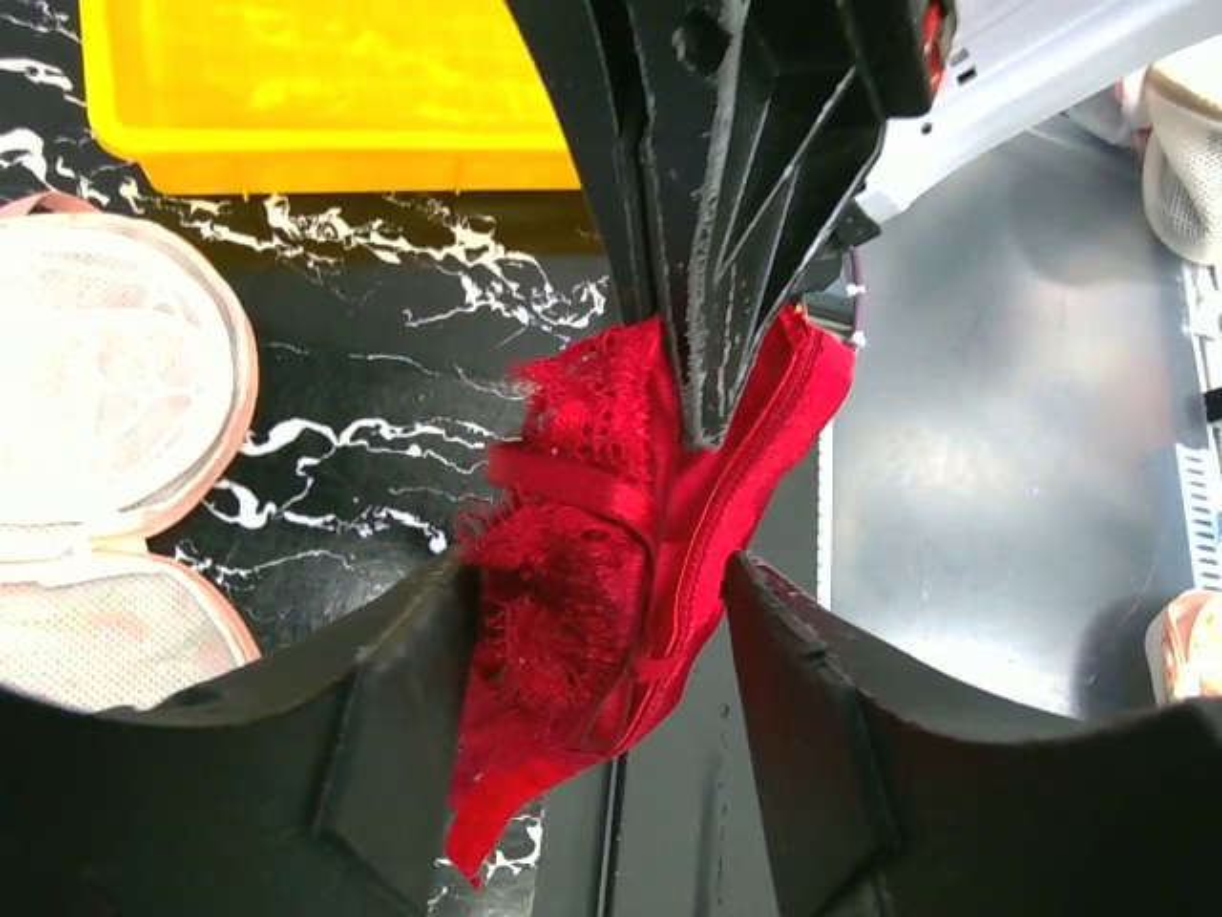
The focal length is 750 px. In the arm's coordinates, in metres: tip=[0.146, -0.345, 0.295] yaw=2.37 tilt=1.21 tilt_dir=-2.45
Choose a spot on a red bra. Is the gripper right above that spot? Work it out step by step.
Red bra: pixel (617, 530)
Where the gripper would land: (604, 562)
Error right in the picture: about -0.007 m
Error up in the picture: about -0.001 m
Picture right, in the arm's axes = (cos(yaw), sin(yaw)) = (cos(2.37), sin(2.37)) = (-0.717, 0.697)
Picture up, in the arm's axes = (-sin(yaw), cos(yaw)) = (-0.697, -0.717)
Move = error right * picture right + error up * picture up = -0.007 * (-0.717, 0.697) + (-0.001) * (-0.697, -0.717) = (0.006, -0.004) m
New position = tip + move = (0.146, -0.345) + (0.006, -0.004) = (0.152, -0.349) m
Length of the move = sqrt(0.006^2 + (-0.004)^2) = 0.007 m
Lined up (within 0.02 m)? 0.007 < 0.02, so yes
